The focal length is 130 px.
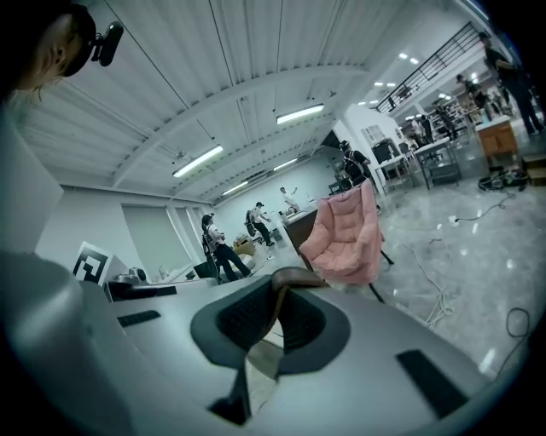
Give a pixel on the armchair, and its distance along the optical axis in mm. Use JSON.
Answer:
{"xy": [346, 235], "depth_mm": 1130}

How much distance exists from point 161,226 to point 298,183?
4554mm

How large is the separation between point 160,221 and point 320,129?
567.9 centimetres

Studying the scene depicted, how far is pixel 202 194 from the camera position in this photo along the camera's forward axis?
4552mm

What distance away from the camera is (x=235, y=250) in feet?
12.696

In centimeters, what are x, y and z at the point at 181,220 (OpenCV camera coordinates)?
(-292.9, 17.6, 353.9)

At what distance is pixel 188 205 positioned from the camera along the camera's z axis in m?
4.143

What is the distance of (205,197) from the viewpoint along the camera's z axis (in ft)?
14.965

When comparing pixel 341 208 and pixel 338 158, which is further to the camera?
pixel 338 158

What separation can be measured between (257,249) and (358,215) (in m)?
3.725

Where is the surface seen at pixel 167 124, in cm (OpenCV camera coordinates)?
(-155.9, -132.9, 131.9)

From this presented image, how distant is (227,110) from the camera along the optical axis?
1.762 metres

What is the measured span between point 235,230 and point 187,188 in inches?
86.85

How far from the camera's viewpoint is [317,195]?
15.424ft

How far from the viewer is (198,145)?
7.264ft

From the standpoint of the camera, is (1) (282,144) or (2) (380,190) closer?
(2) (380,190)

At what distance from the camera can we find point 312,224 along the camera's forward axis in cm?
156.4

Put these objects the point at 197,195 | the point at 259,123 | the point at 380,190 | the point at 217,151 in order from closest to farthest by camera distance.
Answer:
the point at 217,151 → the point at 259,123 → the point at 380,190 → the point at 197,195
